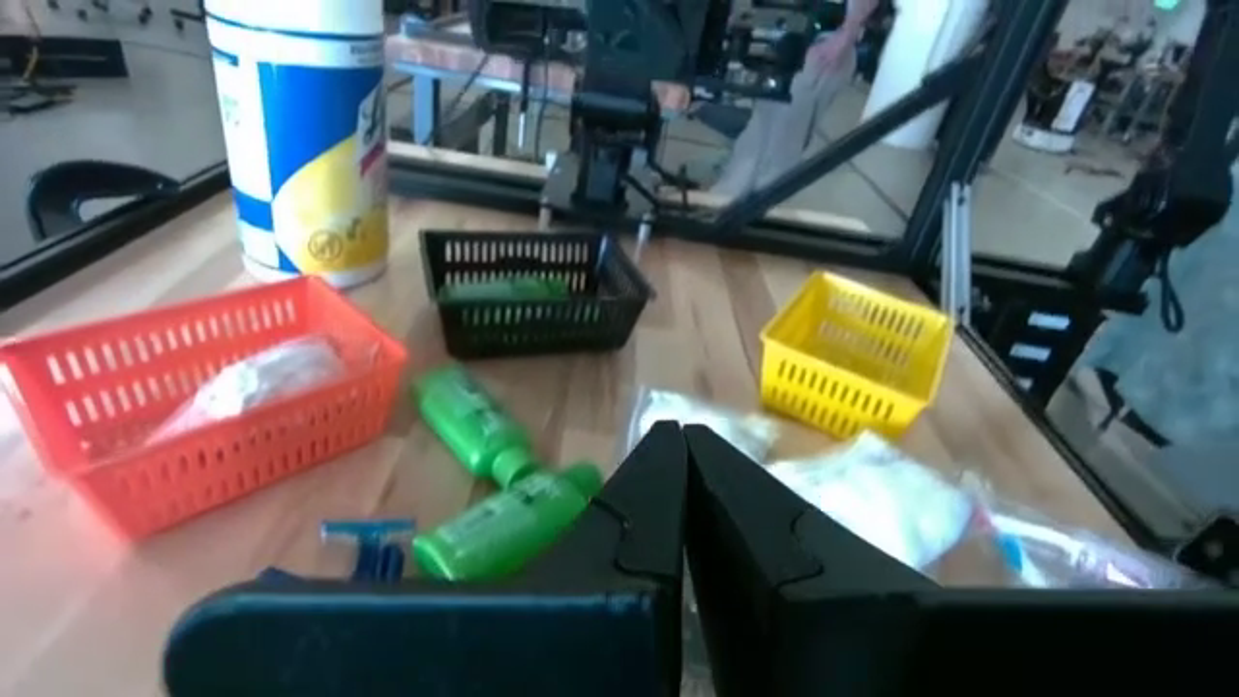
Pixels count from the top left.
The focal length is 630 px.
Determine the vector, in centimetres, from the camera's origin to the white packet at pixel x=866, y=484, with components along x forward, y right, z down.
33.7, 13.1, 7.1
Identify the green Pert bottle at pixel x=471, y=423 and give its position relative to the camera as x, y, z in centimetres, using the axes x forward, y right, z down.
34.9, -8.5, 3.8
